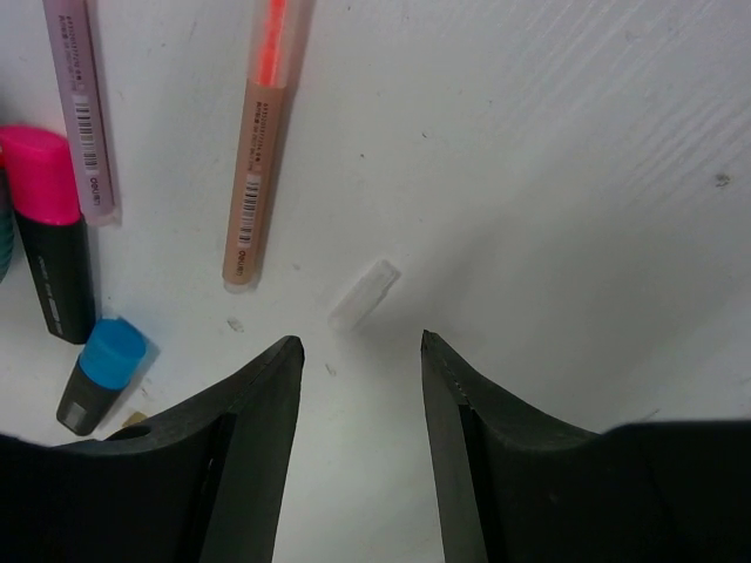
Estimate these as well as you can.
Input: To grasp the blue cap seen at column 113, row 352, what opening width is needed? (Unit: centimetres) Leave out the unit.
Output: 2.5
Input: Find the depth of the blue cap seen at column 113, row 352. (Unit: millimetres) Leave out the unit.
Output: 212
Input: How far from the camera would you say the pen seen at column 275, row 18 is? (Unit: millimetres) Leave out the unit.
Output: 127
